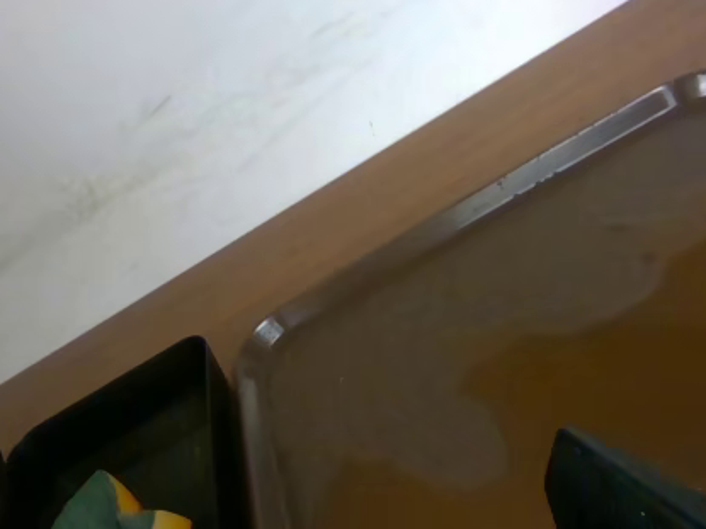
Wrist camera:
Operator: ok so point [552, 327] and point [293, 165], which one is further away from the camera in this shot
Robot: Point [293, 165].
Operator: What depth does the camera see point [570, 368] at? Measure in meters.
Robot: Approximately 0.292 metres.
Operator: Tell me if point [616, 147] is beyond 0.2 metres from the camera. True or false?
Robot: True.
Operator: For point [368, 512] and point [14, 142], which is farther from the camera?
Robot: Point [14, 142].
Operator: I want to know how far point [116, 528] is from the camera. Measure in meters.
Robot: Approximately 0.305 metres.
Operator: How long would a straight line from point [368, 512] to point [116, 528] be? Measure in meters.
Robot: Approximately 0.151 metres.
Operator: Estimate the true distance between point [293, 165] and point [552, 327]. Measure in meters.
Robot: Approximately 0.366 metres.
